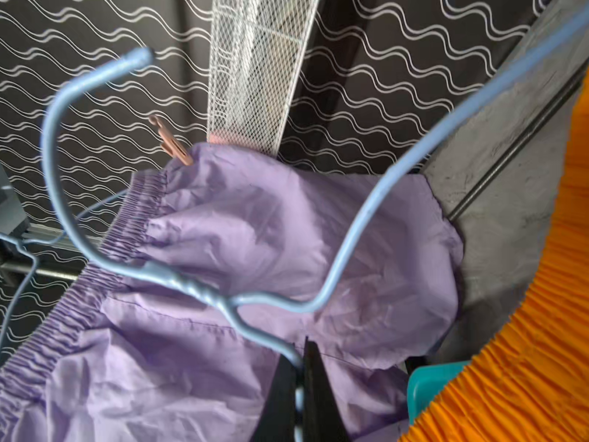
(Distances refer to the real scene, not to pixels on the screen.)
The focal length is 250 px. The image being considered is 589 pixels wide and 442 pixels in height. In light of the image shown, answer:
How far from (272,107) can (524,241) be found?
1.170ft

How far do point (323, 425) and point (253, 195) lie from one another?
0.968 feet

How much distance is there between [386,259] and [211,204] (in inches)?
9.87

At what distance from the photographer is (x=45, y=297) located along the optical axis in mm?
676

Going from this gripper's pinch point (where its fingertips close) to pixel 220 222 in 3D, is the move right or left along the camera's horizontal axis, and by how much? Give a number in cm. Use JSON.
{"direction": "left", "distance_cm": 9.3}

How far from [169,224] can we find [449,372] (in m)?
0.340

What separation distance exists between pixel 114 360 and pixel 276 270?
0.166m

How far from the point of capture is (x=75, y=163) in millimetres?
610

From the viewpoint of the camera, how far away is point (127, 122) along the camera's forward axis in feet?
1.733

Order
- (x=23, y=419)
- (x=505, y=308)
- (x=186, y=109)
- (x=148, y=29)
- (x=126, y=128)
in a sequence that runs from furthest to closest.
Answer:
(x=126, y=128) > (x=186, y=109) > (x=148, y=29) > (x=505, y=308) > (x=23, y=419)

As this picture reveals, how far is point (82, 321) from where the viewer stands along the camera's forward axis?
247 millimetres

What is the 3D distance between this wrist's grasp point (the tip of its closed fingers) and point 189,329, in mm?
199

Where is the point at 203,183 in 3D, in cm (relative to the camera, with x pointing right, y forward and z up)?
(-12.2, 33.6, 4.7)

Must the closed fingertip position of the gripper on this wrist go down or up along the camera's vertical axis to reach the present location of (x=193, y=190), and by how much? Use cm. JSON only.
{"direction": "up", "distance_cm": 8.6}

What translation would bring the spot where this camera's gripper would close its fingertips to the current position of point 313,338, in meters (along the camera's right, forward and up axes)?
(0.018, 0.185, -0.074)

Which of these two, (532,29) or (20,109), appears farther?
(20,109)

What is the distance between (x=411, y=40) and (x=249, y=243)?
0.388 meters

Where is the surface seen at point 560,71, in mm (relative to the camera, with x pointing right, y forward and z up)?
(329, 289, 171)

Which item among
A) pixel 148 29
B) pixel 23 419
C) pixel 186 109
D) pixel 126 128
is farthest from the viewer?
pixel 126 128

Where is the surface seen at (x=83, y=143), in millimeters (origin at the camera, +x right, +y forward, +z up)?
(-476, 572, 163)

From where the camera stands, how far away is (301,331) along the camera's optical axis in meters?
0.276

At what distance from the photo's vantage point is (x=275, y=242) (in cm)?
30.9

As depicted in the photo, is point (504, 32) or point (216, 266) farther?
point (504, 32)

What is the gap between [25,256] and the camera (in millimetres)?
725

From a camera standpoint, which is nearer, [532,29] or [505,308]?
[505,308]

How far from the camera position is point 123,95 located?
0.491m

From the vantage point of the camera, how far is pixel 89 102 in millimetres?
508
